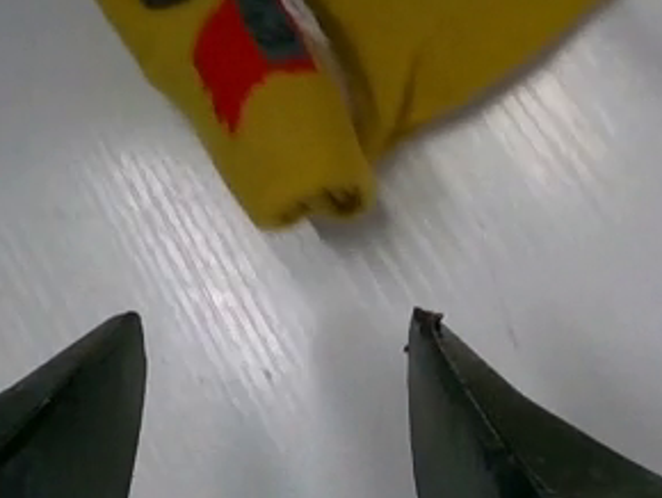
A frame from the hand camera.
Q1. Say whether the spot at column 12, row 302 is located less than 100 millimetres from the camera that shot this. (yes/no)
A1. no

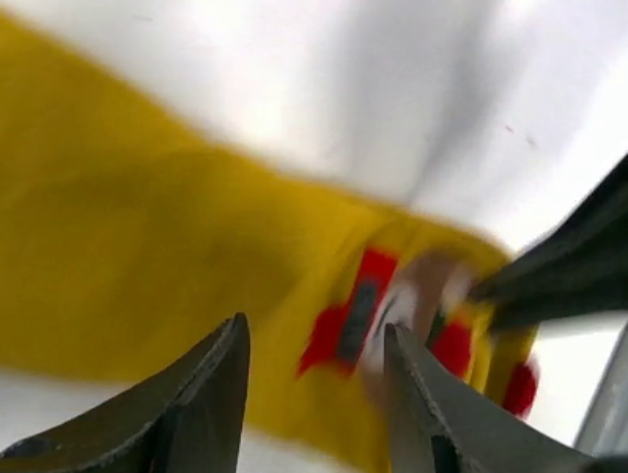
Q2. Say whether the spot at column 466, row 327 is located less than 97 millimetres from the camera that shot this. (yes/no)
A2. no

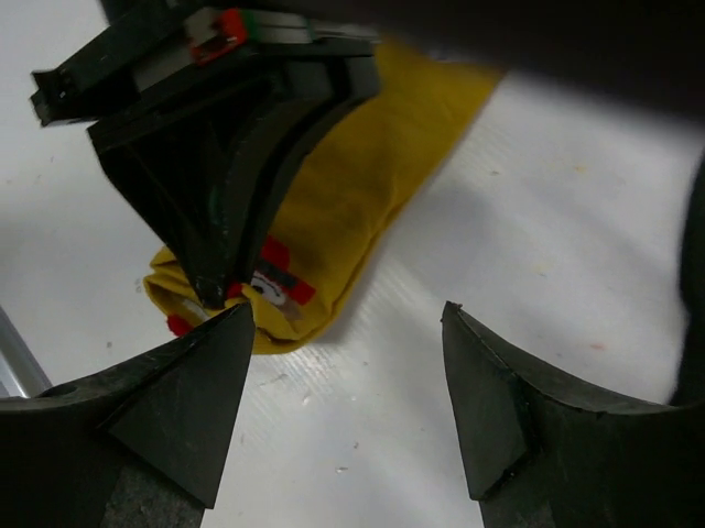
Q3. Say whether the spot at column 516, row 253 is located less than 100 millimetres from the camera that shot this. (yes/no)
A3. no

